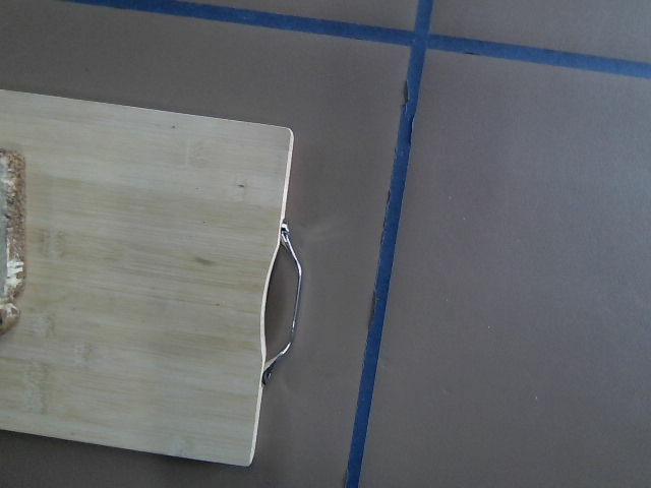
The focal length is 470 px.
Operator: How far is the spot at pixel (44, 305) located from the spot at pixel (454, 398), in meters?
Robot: Just about 0.303 meters.
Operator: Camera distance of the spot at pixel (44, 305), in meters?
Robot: Roughly 0.333 meters.
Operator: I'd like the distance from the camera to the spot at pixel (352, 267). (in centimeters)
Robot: The camera is 34.1 centimeters from the spot at pixel (352, 267).
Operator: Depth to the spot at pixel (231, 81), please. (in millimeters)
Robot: Around 334 millimeters.
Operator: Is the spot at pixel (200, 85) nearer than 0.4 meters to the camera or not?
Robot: yep
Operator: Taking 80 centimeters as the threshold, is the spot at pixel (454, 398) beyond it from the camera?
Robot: nope
